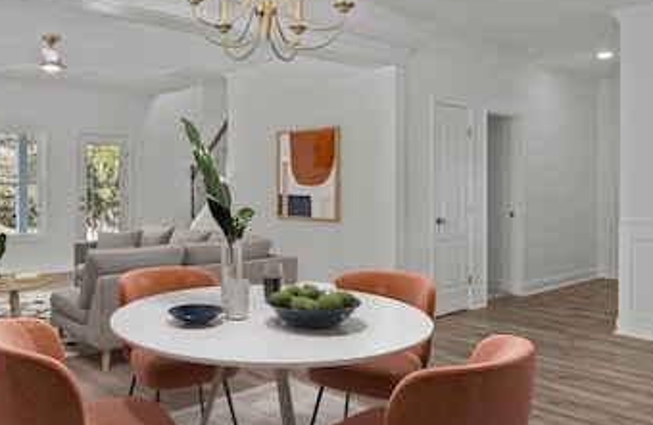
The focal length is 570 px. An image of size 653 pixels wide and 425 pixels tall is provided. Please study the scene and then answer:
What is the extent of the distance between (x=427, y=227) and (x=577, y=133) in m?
3.28

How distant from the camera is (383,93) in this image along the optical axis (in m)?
5.23

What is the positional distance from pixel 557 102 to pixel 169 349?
6728 mm

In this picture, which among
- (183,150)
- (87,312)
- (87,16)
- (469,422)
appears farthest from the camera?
(183,150)

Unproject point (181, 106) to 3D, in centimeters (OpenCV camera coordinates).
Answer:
(-224, -162, 839)

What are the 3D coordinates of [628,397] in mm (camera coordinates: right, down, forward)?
(1750, 1079, 3685)

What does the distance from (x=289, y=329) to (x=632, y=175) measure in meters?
4.23

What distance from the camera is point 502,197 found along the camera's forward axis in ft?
22.8

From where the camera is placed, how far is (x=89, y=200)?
8048 millimetres

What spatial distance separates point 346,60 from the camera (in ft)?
16.0

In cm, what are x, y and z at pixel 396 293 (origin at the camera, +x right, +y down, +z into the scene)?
(31, 37, 272)

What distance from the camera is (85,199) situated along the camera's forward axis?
26.0 feet

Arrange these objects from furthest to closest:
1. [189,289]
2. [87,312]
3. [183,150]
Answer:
[183,150] → [87,312] → [189,289]

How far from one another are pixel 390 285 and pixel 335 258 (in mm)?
2981

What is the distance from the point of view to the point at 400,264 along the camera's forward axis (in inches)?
202

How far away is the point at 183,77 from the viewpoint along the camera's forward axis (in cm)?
723

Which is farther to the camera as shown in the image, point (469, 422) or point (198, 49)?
point (198, 49)

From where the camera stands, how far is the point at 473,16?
16.5 feet

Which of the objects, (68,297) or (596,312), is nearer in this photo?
(68,297)

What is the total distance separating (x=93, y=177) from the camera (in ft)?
26.6

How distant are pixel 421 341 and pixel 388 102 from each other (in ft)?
12.1

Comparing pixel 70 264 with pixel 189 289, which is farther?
pixel 70 264

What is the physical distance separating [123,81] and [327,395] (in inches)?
225
